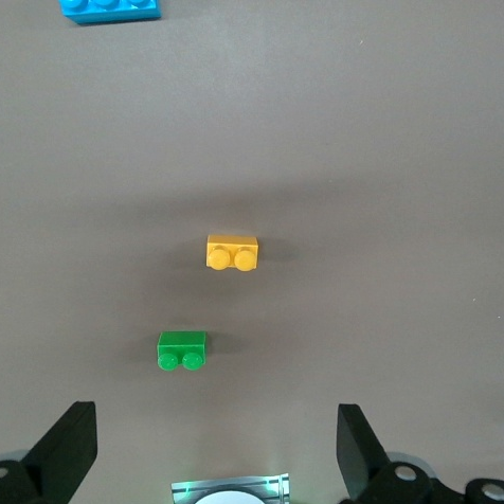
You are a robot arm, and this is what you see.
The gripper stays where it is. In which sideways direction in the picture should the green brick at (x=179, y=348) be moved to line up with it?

right

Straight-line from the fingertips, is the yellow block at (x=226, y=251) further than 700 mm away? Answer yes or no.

no

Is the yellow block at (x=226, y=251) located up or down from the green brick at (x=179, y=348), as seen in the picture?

up

